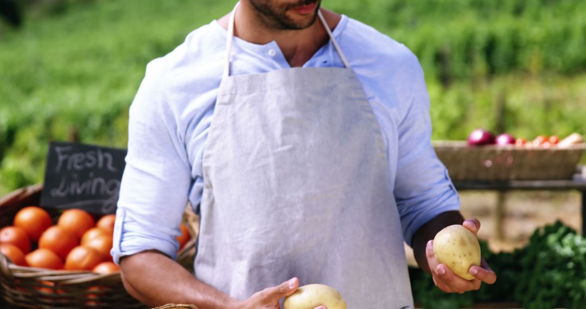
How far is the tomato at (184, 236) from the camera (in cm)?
262.7
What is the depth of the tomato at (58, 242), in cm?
251.2
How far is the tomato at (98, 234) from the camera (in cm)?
252.0
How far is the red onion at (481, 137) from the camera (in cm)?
338.9
